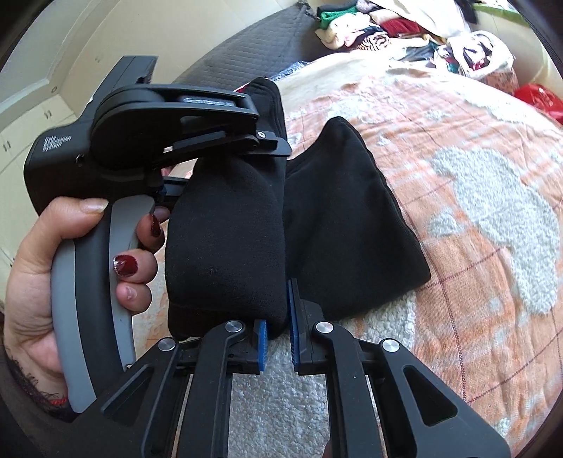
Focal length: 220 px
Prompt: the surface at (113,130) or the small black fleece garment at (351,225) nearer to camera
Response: The surface at (113,130).

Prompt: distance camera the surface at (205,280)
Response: 8.0cm.

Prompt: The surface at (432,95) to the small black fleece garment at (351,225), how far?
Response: 29.7cm.

